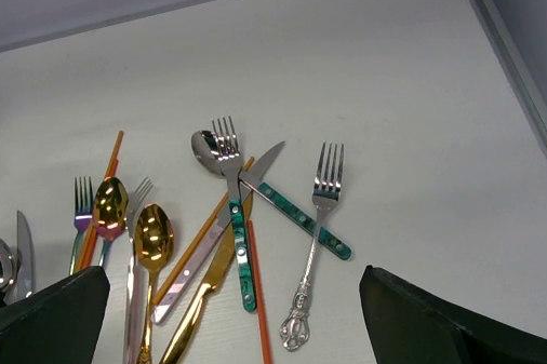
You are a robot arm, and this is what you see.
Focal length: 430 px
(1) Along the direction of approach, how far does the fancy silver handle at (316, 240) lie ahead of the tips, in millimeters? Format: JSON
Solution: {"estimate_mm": 167}
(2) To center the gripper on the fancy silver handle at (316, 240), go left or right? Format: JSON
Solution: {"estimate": "right"}
